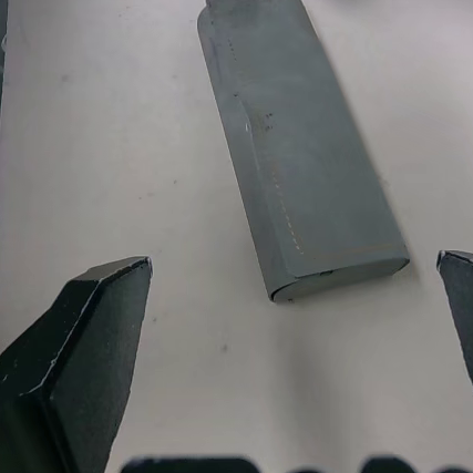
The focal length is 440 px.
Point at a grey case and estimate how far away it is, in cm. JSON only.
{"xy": [325, 232], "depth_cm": 16.5}
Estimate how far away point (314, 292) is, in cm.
17.3
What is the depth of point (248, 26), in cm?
20.9
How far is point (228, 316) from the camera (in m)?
0.17
